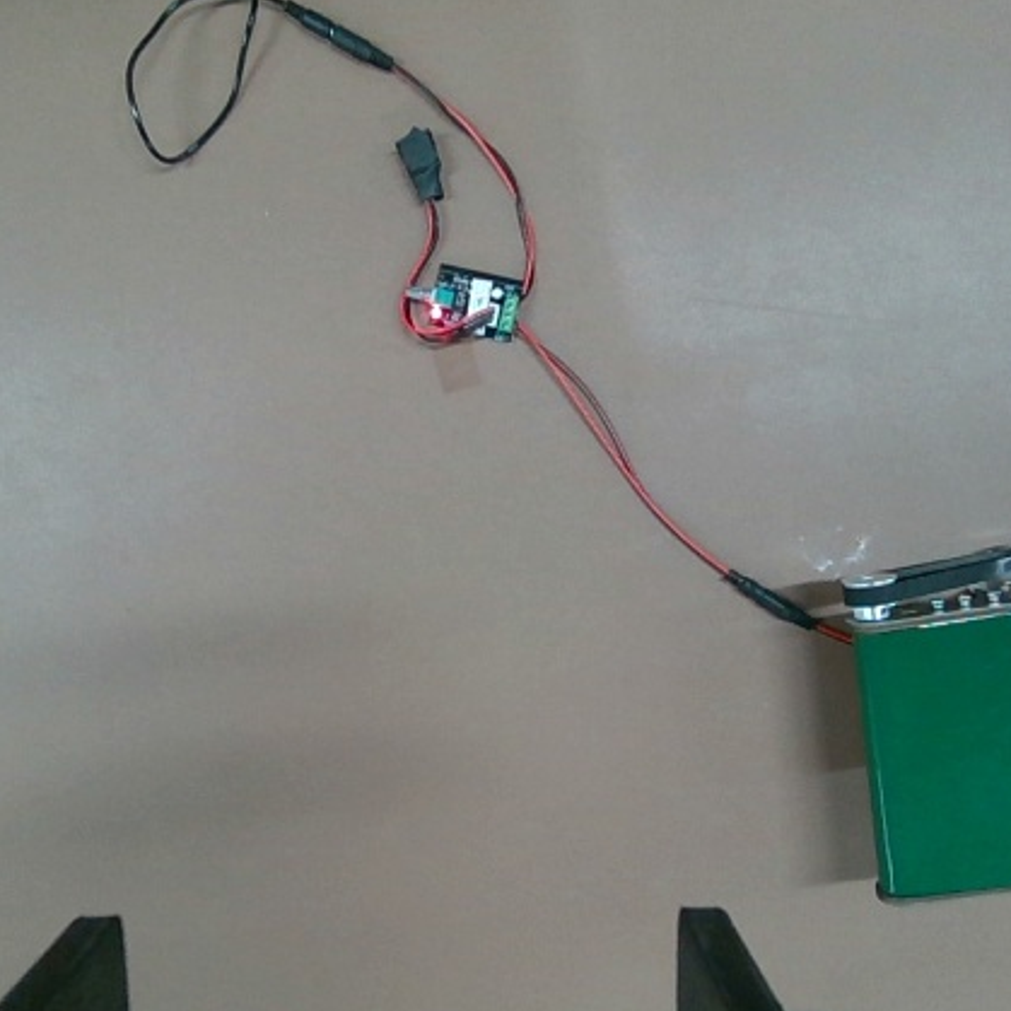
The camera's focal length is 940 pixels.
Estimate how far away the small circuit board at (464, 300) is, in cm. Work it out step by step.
True size ≈ 5.1 cm
Opposite edges: (430, 293), (517, 312)
Size in the image = √((517 - 430)² + (312 - 293)²) = 89 px
Depth = focal length × true size / size in the image = 940 × 5.1 / 89 = 53.9 cm
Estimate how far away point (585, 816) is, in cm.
58.1
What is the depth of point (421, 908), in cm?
59.8
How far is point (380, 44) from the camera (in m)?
0.523
